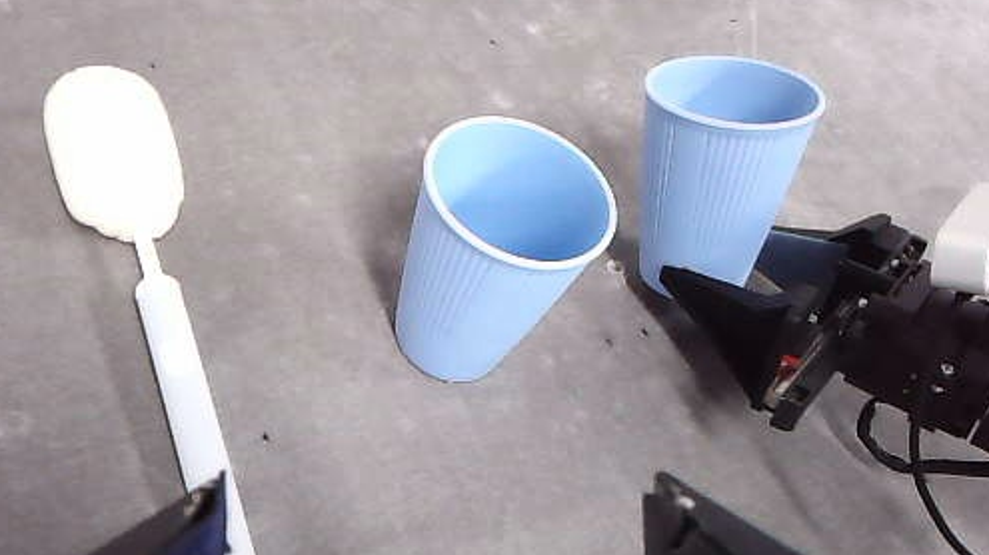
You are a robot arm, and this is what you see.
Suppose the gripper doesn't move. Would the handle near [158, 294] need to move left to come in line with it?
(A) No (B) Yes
(A)

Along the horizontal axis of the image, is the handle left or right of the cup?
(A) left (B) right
(A)

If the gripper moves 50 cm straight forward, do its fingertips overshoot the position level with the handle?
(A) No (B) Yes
(B)

